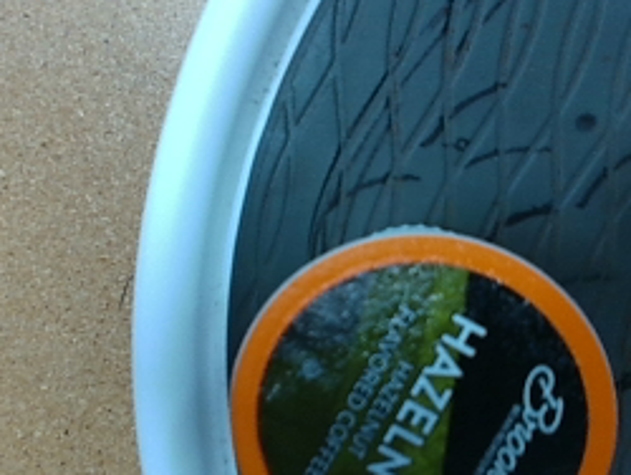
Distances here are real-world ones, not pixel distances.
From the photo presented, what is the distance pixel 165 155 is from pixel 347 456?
0.205ft

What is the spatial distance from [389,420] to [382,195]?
52 millimetres

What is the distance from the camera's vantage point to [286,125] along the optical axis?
0.142 m

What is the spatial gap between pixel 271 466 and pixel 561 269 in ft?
0.219

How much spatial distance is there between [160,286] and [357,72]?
52mm

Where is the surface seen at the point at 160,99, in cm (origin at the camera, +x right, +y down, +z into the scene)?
(-6.4, -5.7, 32.4)

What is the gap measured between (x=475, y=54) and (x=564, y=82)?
1.6 centimetres

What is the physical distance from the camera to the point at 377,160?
141 millimetres

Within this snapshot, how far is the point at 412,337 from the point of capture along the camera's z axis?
9.9 centimetres

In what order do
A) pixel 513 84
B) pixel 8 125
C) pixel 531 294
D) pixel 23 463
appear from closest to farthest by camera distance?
pixel 531 294 < pixel 513 84 < pixel 8 125 < pixel 23 463

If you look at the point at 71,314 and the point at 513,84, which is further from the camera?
the point at 71,314

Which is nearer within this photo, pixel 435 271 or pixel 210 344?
pixel 435 271

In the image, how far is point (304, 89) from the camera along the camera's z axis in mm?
140

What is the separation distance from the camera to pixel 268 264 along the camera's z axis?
148 mm

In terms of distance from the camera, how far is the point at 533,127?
0.135 m

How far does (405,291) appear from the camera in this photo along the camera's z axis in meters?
0.098

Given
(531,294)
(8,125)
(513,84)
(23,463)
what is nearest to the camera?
(531,294)

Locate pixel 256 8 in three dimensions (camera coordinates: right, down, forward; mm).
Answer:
(-10, -38, 130)

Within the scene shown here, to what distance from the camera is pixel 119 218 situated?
33.8 cm

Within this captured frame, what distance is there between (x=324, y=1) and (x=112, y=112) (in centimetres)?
21.2

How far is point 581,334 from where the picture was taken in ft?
0.318

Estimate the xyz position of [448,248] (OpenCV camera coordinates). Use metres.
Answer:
(0.017, 0.001, 0.097)

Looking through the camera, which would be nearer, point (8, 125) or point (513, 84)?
point (513, 84)
